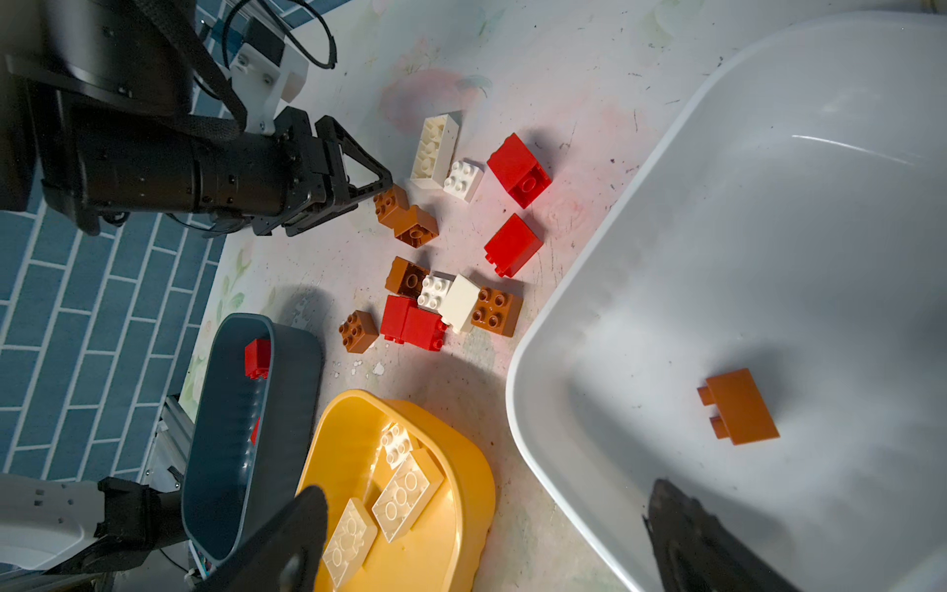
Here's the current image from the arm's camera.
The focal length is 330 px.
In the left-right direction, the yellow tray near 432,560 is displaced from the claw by 3.9 centimetres left.
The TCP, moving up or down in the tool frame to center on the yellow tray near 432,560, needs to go 21.5 centimetres down.
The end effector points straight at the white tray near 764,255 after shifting 16.9 centimetres right and 2.5 centimetres up.
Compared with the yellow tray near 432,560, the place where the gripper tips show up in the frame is higher.
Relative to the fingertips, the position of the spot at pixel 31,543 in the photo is lower.
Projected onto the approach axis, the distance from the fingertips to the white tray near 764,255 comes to 12.5 centimetres.
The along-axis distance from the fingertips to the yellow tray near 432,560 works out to 10.0 centimetres.
